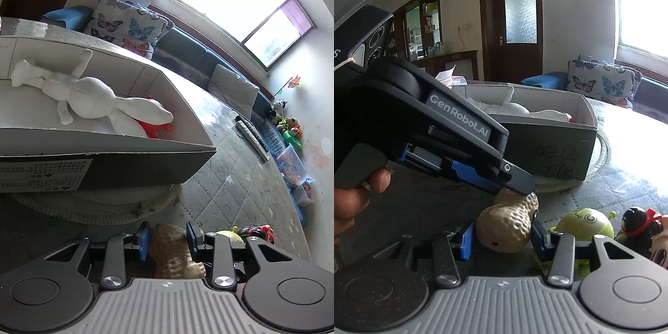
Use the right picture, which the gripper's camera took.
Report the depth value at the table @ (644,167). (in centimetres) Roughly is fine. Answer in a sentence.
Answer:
The table @ (644,167) is at a depth of 25 cm.
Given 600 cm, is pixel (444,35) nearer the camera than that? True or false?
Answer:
true
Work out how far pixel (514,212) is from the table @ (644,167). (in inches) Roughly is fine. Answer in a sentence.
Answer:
Measured point to point, pixel (514,212) and the table @ (644,167) are 10 in apart.
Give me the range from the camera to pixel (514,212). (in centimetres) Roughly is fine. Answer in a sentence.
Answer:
From the lens, pixel (514,212) is about 13 cm away.
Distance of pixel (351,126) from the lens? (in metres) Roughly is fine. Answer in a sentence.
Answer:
Pixel (351,126) has a depth from the camera of 0.08 m.
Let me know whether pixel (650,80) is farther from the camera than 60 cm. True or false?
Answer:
true
